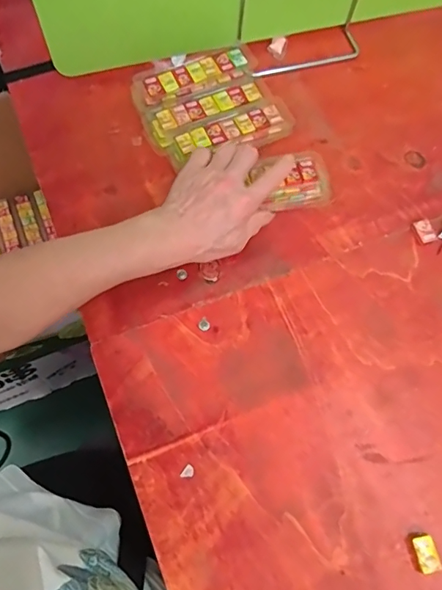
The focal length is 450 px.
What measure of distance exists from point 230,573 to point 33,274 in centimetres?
28.4

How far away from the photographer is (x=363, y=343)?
435 mm

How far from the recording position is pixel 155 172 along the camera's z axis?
499 millimetres

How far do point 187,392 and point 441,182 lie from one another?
1.188 feet

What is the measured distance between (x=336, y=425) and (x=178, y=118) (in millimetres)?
354

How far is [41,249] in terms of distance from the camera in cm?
36.3

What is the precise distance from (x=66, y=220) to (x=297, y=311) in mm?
255

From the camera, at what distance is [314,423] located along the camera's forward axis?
0.398 metres

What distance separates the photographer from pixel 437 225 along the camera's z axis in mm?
488

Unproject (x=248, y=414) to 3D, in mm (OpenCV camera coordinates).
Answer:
(24, 106, 402)

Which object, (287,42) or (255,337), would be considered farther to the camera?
(287,42)

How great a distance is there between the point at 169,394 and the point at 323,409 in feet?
0.453

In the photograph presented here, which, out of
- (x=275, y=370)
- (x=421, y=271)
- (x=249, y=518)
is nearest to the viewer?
(x=249, y=518)

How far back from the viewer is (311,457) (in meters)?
0.386

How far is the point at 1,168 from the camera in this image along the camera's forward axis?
31.94 inches

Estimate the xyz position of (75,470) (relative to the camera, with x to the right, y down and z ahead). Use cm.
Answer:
(-16.6, 20.0, 50.4)

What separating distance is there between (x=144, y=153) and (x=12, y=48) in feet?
0.807

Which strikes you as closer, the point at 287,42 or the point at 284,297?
the point at 284,297

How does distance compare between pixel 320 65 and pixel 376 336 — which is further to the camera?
pixel 320 65

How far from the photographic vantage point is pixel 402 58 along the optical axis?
0.582m

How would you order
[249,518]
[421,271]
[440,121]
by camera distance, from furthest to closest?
[440,121]
[421,271]
[249,518]

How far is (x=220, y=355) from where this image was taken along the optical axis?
0.419m

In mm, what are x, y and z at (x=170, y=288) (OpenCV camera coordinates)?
(-51, -6, 446)
